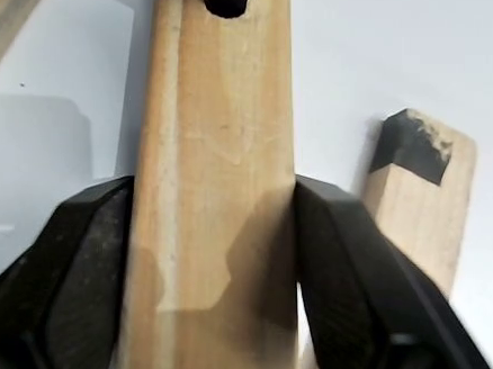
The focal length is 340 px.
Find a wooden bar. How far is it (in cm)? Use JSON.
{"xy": [206, 344], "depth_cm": 7.6}
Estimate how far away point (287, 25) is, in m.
0.10
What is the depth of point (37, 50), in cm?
11.1
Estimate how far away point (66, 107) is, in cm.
10.8
